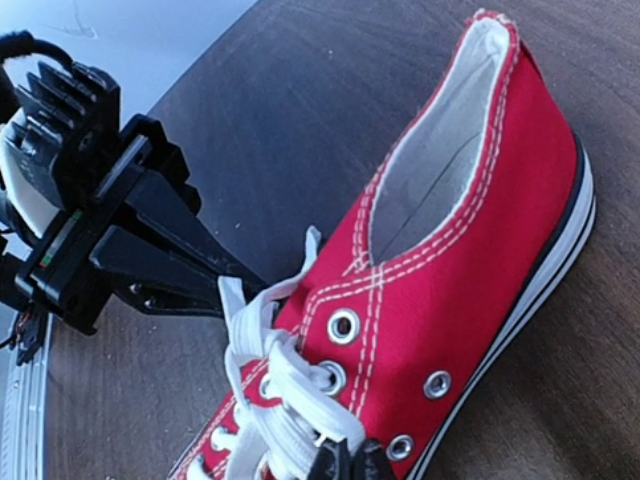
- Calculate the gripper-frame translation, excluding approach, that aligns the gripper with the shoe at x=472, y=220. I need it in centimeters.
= right 3.1 and up 4.1
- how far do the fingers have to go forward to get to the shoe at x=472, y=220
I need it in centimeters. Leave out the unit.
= 4.0
